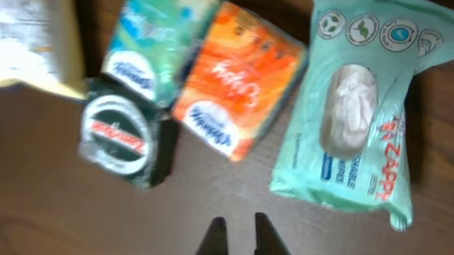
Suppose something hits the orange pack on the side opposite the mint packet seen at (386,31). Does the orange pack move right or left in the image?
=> right
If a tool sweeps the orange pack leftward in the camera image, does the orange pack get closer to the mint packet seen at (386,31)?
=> no
